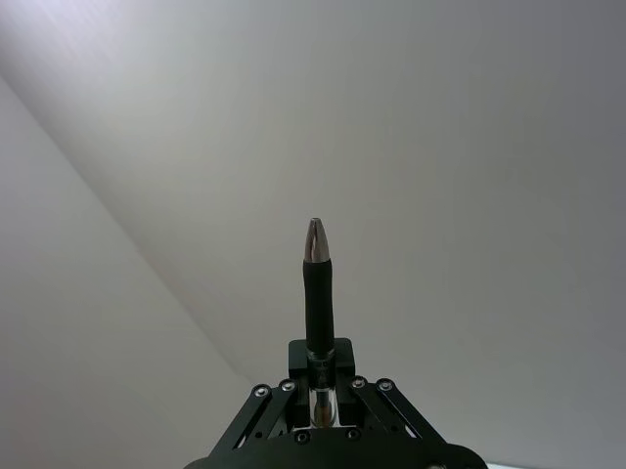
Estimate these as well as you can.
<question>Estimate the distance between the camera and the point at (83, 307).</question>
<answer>66.7 cm</answer>
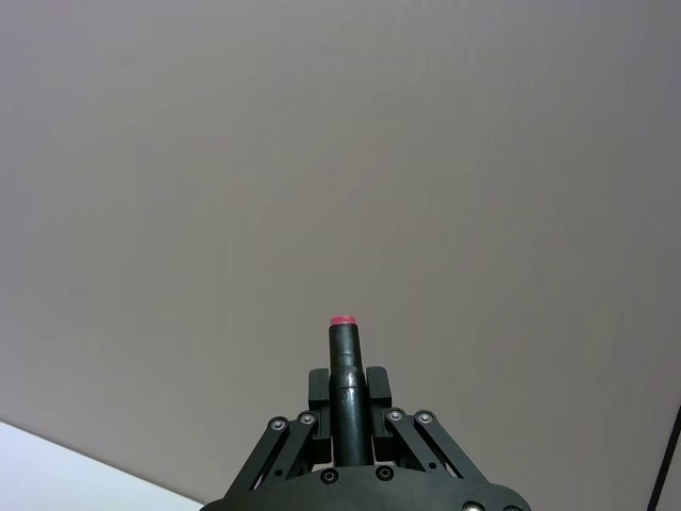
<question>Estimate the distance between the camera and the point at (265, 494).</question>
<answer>10.1 cm</answer>
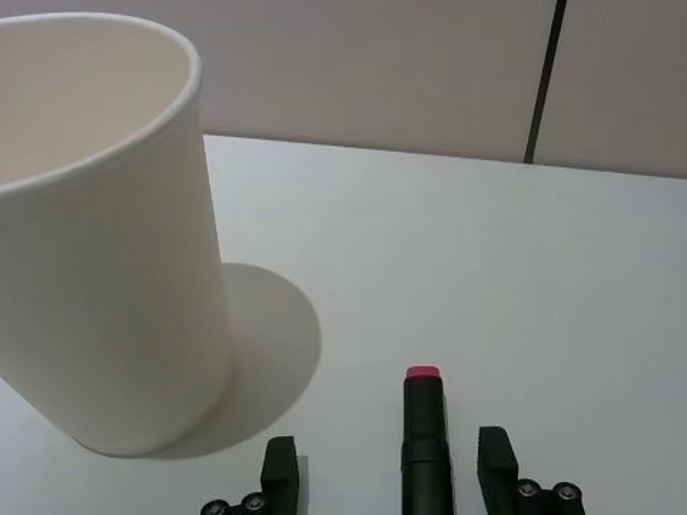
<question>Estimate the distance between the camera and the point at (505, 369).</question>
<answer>21.3 cm</answer>
